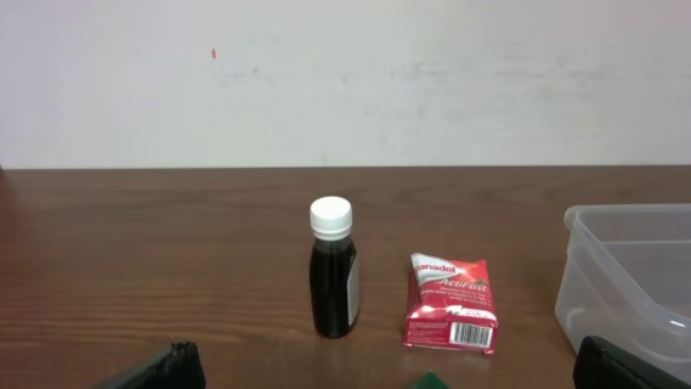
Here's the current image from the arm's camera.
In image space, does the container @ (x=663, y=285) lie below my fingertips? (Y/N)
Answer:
N.
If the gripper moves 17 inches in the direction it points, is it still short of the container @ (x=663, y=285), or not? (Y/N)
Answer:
N.
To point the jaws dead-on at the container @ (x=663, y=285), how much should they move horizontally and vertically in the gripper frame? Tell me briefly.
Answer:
Shift 9.5 inches right and 4.9 inches down.
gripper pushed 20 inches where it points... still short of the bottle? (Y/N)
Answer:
N.
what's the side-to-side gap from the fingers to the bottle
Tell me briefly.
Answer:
It's 1.3 inches left.
